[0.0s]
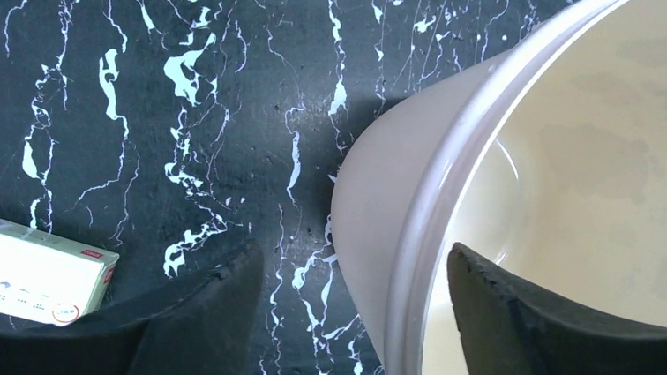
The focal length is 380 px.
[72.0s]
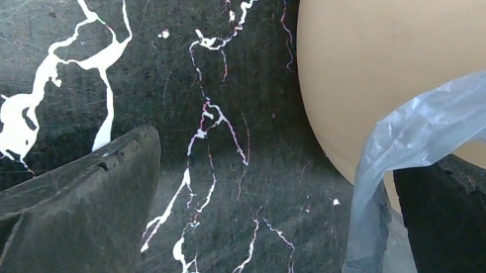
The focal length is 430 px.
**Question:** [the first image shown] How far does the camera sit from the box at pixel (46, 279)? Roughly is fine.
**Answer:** 27 cm

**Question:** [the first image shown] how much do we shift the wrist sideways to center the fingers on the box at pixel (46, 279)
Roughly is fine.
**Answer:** 22 cm left

